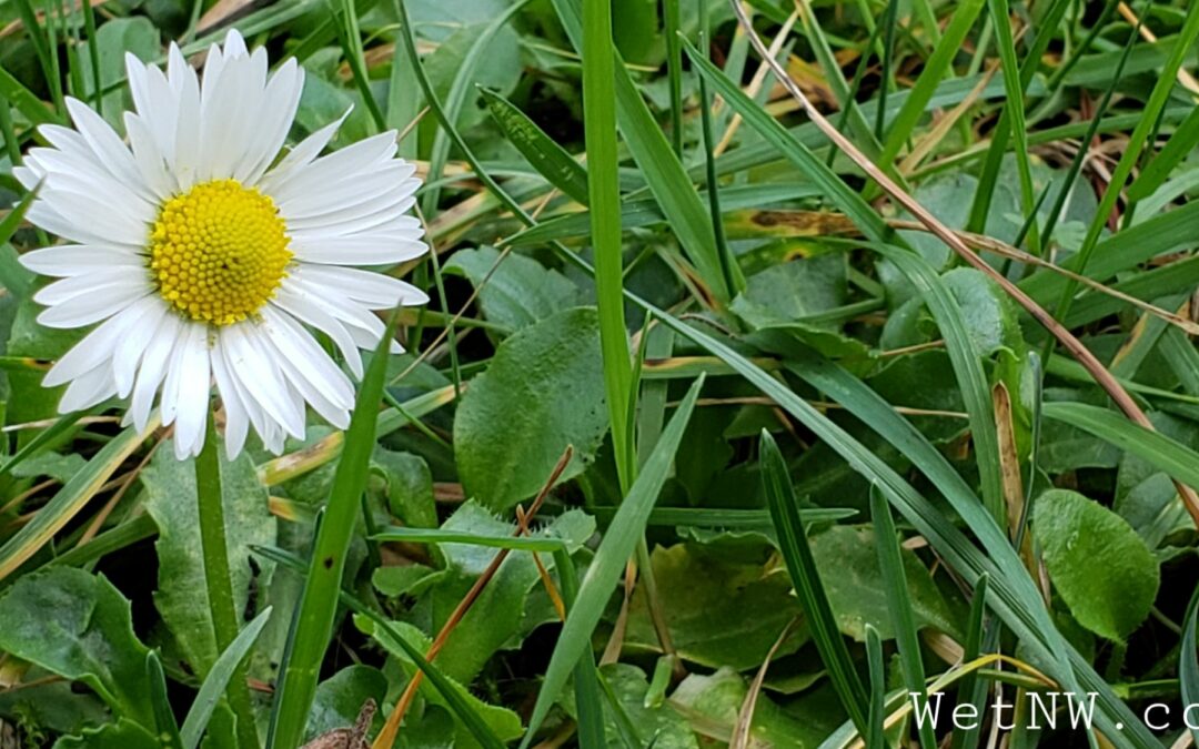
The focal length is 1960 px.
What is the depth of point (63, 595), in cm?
13.1
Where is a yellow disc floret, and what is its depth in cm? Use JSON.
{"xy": [219, 252], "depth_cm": 11.4}
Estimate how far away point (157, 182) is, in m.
0.113
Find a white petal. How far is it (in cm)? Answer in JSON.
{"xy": [184, 118], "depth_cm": 11.3}
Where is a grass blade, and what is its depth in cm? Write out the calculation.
Location: (611, 559)
Edge pixels: (524, 747), (701, 376)
Size in pixels = sqrt((701 - 524)^2 + (747 - 376)^2) = 411 px
Actual size ≈ 2.5 cm
Distance from the camera = focal length * actual size / size in pixels = 1960 * 2.5 / 411 = 11.9 cm
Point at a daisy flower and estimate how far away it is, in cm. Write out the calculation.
Location: (219, 251)
Edge pixels: (74, 100), (348, 423)
Size in pixels = sqrt((348 - 74)^2 + (423 - 100)^2) = 424 px
Actual size ≈ 2.5 cm
Distance from the camera = focal length * actual size / size in pixels = 1960 * 2.5 / 424 = 11.6 cm
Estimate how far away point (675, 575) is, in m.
0.144
